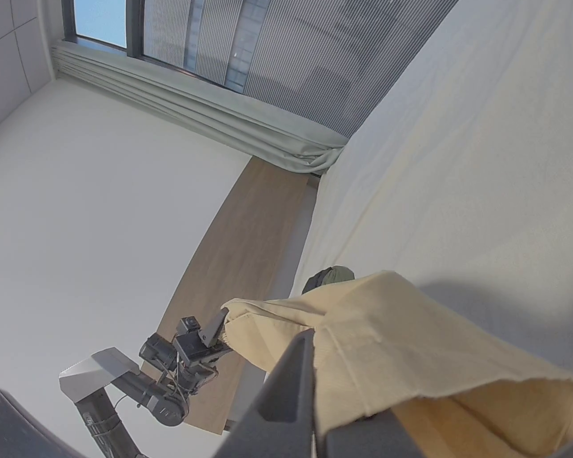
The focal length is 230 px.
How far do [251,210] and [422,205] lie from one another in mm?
972

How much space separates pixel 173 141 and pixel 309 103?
0.892 m

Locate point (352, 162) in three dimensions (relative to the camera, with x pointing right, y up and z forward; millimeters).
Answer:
(284, 286, 951)

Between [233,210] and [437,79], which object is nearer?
[437,79]

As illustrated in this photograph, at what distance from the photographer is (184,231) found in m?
1.147

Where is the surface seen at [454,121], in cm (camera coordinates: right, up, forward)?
(33.4, 21.4, 36.0)

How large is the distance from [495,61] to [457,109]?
130 millimetres

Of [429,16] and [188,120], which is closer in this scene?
[429,16]

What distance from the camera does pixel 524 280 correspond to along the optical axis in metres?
0.166

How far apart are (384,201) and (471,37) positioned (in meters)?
0.498

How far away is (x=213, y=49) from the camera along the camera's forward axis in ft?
3.615

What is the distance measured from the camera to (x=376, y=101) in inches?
43.30

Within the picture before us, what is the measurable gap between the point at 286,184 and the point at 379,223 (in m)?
0.908

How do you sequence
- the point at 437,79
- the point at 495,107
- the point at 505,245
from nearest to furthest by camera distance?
1. the point at 505,245
2. the point at 495,107
3. the point at 437,79

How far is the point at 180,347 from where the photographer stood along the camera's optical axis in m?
0.331

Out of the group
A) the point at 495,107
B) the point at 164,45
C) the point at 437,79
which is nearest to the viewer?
the point at 495,107

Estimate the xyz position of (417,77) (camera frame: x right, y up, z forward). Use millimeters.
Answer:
(428, 506, 605)

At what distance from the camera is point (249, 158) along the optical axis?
4.680 feet

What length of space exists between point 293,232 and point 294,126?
23.18 inches

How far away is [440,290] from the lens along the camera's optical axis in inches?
11.20

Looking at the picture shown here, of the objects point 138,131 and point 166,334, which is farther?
point 138,131

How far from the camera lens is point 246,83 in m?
1.235

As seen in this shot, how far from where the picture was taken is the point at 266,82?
1198 mm
